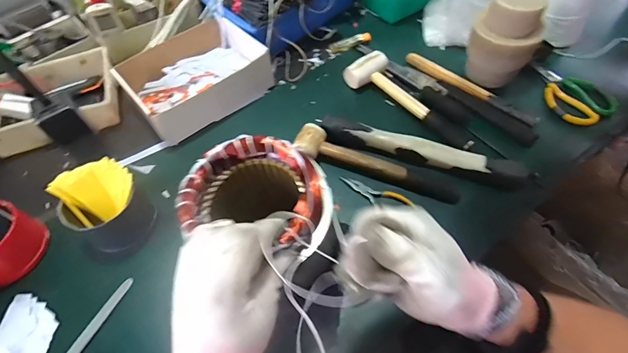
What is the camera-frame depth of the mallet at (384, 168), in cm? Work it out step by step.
Edges: (299, 132), (455, 203)
Real size parallel to the image plane ≈ 27.0 cm
Size in the image = √((455 - 299)² + (203 - 132)²) = 171 px
Focal length ≈ 330 px
Depth = focal length × real size / size in the image = 330 × 27.0 / 171 = 52.1 cm
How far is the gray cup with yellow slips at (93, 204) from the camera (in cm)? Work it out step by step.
Edges: (77, 166), (130, 247)
Real size parallel to the image plane ≈ 13.8 cm
Size in the image = √((130 - 77)² + (247 - 166)²) = 97 px
Depth = focal length × real size / size in the image = 330 × 13.8 / 97 = 46.9 cm
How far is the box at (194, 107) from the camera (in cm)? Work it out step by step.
Edges: (142, 113), (264, 45)
Real size parallel to the image plane ≈ 27.1 cm
Size in the image = √((264 - 142)² + (113 - 45)²) = 140 px
Depth = focal length × real size / size in the image = 330 × 27.1 / 140 = 63.9 cm
